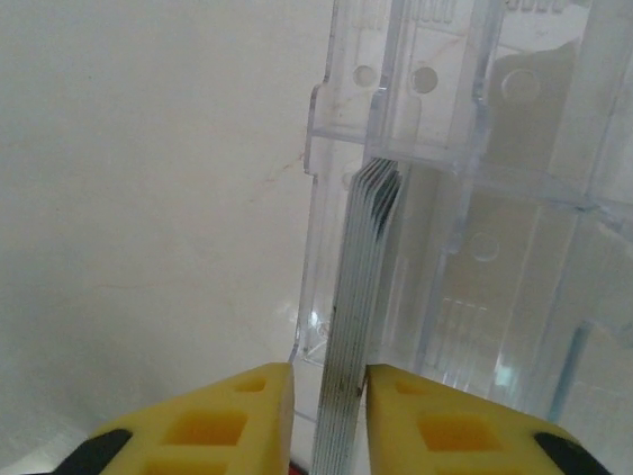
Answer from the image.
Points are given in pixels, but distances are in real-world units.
Query: Point 356,222 to point 504,81, how far? Use a full sentence.
Result: The real-world distance between point 356,222 and point 504,81 is approximately 0.084 meters.
Query: is point 251,153 more distant from the lens than point 596,392
True or false?
Result: True.
Query: Which one is deeper in the image, point 367,21 or point 356,222? Use a full sentence.
Result: Of the two, point 356,222 and point 367,21, the farther is point 367,21.
Query: How far back is point 191,135 relative to point 504,81, as seen by the camera? Use a full sentence.
Result: Subtracting the depth of point 504,81 from that of point 191,135 gives 0.052 meters.
Query: Could you work out the distance between point 367,21 and point 596,392? Tell me briefly.
Result: Straight-line distance, point 367,21 to point 596,392: 0.143 meters.
Query: Depth reading at point 250,139? Use a full sentence.
Result: In camera coordinates, point 250,139 has a depth of 0.172 meters.
